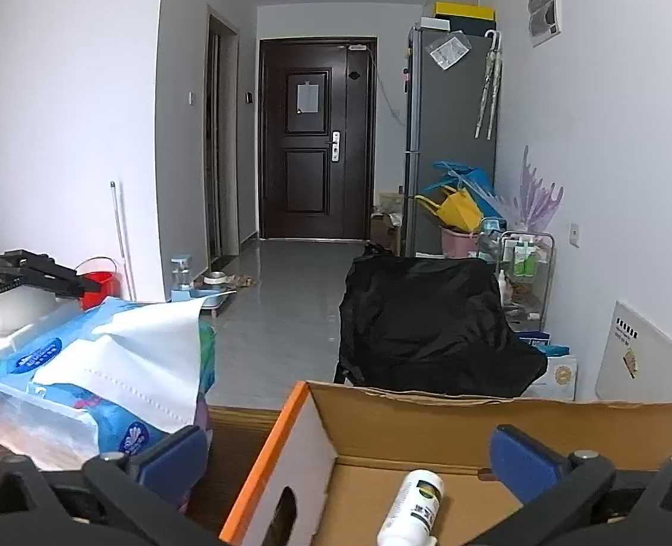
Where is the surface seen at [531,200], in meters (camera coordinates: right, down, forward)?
(0.927, -0.366, 1.972)

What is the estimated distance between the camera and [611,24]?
3.660ft

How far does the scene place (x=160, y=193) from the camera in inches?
94.70

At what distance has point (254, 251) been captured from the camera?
4020 mm

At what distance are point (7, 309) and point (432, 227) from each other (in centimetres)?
260.9

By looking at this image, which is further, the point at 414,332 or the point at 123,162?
the point at 123,162

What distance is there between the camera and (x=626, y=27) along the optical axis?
3.361 feet

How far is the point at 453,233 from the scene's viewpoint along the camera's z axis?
242.3 centimetres

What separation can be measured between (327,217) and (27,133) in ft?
9.795

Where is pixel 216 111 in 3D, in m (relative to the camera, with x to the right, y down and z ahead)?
(-0.977, -1.342, 3.412)

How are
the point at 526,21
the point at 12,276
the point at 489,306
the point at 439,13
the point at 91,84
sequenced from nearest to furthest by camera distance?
1. the point at 12,276
2. the point at 489,306
3. the point at 526,21
4. the point at 91,84
5. the point at 439,13

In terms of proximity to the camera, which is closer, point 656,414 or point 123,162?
point 656,414

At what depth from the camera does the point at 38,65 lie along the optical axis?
211.3 centimetres

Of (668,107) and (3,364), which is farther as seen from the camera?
(668,107)

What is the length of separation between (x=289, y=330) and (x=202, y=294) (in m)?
0.605

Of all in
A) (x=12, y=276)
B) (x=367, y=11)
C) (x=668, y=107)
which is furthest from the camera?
(x=367, y=11)

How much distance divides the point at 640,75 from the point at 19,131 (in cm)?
318.3

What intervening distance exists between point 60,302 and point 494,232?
6.369 feet

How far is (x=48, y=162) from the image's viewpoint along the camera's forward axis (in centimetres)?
228.0

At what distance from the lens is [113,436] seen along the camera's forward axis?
0.185 m

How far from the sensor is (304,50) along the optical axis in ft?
13.410

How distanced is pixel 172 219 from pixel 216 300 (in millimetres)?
579

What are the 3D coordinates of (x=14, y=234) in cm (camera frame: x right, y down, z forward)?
(-215.1, -31.8, 241.2)
